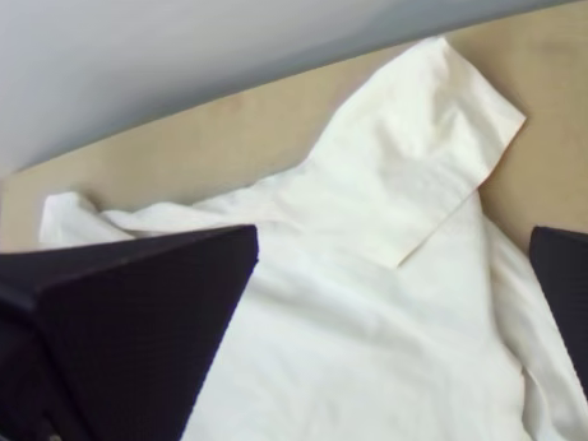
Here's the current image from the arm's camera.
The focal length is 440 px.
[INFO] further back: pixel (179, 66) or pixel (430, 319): Pixel (179, 66)
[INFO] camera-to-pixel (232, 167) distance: 0.408 metres
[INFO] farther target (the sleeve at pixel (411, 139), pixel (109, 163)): Pixel (109, 163)
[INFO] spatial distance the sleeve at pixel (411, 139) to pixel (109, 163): 0.394 metres
